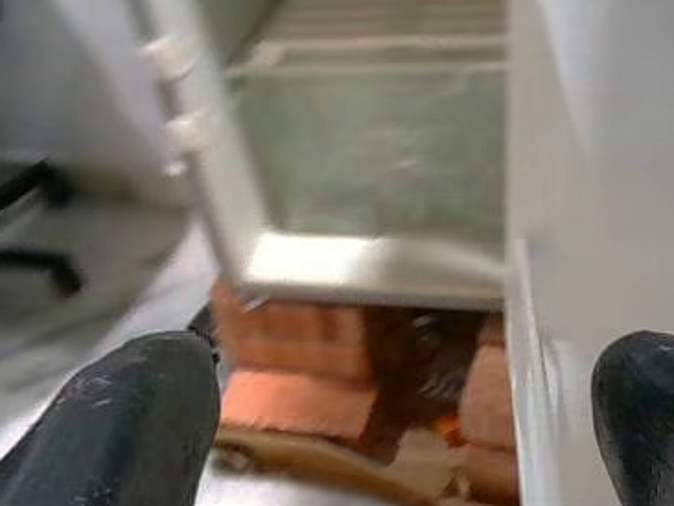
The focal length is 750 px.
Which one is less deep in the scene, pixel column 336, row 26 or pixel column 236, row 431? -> pixel column 336, row 26
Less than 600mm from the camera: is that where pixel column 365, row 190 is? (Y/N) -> N.
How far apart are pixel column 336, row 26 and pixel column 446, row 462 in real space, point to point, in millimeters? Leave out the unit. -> 522
